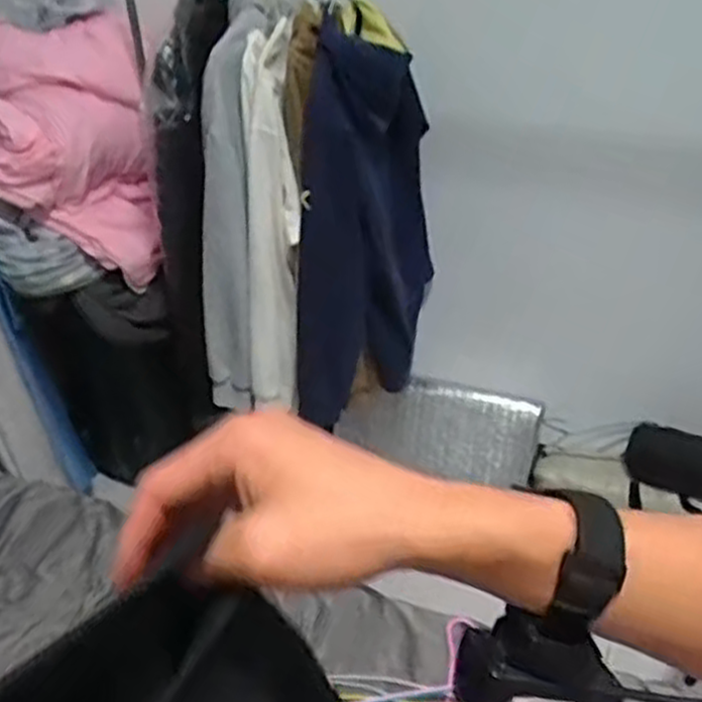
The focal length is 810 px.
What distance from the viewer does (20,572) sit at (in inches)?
54.12

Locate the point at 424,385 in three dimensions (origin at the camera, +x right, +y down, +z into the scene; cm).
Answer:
(18.6, 8.8, 205.6)

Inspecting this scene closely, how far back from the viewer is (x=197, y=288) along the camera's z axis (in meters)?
1.634

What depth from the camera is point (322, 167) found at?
4.691 ft

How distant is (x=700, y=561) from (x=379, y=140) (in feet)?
4.245

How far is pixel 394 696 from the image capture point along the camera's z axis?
1.152 metres

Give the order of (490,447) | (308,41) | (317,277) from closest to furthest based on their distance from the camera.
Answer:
(308,41) < (317,277) < (490,447)

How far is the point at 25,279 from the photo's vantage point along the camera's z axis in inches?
69.50

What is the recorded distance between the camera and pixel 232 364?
1.632 metres

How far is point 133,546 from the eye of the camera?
1.147 ft

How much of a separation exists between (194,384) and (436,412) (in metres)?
0.613

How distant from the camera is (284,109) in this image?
1403 millimetres

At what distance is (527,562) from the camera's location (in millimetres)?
332

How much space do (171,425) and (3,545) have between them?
2.077 ft

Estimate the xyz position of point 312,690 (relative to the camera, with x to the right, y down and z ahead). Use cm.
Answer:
(-2.1, 17.9, 42.8)

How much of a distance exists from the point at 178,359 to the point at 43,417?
0.368 m

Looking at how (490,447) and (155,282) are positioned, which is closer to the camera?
(155,282)

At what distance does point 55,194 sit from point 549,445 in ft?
4.400

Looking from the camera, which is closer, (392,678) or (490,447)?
(392,678)

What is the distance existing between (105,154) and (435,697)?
1.278 m

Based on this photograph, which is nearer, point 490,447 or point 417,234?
point 417,234

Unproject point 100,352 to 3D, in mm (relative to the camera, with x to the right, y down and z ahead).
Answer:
(-607, 4, 1945)

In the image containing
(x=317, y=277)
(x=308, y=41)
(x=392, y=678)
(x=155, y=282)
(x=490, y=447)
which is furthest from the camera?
(x=490, y=447)
